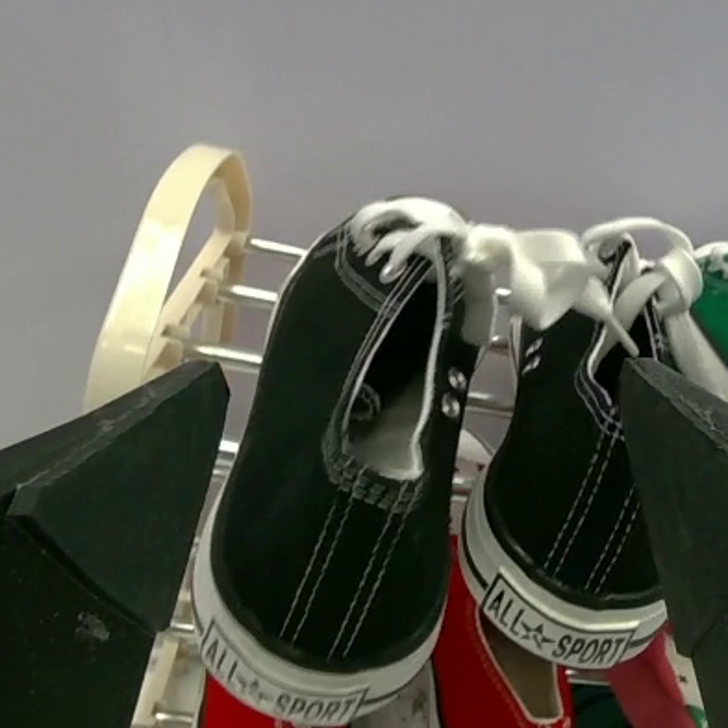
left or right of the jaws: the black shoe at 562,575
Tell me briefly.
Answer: The black shoe at 562,575 is positioned to the gripper's right.
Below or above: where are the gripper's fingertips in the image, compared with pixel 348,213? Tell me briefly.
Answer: In the image, the gripper's fingertips are below pixel 348,213.
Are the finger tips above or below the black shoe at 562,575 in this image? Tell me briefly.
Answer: The finger tips appear above the black shoe at 562,575 in the image.
